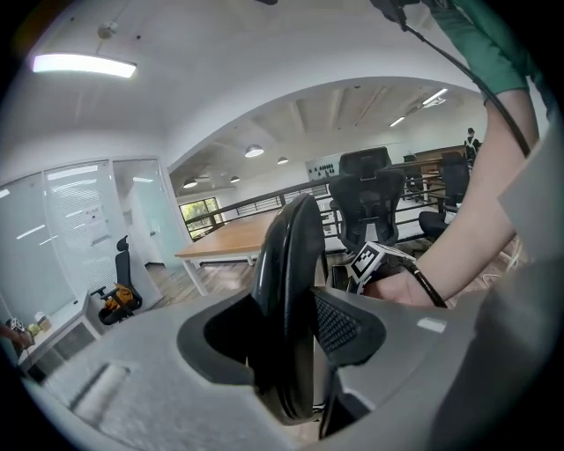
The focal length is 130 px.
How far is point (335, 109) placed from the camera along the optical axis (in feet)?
13.760

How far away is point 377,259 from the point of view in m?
0.175

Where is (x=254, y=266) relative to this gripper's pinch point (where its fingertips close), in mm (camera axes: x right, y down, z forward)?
(-443, 628, 1934)

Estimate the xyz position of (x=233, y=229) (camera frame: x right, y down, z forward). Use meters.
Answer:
(-0.485, 0.057, 1.288)

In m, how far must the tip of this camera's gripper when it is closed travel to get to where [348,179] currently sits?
0.888

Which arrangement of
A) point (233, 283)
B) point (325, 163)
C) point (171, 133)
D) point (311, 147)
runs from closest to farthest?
point (233, 283), point (171, 133), point (311, 147), point (325, 163)

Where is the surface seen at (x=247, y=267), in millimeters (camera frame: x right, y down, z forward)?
(-559, 711, 2073)

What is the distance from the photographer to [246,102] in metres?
1.452

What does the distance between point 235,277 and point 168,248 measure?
6.524ft

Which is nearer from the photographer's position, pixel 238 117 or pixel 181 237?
pixel 238 117

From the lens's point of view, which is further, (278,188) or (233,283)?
(278,188)

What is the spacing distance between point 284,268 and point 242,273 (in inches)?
81.33

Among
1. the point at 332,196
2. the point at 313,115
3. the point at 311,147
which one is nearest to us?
the point at 332,196

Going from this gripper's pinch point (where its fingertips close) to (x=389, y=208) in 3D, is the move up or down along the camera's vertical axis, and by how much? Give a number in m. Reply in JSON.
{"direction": "up", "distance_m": 0.170}

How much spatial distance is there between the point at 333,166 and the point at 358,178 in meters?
7.123

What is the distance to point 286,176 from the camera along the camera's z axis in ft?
22.289

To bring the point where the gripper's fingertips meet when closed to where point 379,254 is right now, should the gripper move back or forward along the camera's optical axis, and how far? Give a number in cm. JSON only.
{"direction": "forward", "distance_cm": 6.7}

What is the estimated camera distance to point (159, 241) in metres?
2.461

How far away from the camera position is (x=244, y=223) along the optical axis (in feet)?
4.657

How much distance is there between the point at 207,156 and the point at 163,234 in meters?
4.231

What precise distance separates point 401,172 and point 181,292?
3019 millimetres

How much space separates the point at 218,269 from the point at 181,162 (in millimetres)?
2283

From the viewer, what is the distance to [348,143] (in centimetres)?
551.1

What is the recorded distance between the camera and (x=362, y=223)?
36.36 inches

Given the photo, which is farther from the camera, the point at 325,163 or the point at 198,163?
the point at 325,163

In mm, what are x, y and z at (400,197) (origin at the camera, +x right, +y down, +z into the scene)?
(847, -186, 754)

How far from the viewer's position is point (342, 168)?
0.826 meters
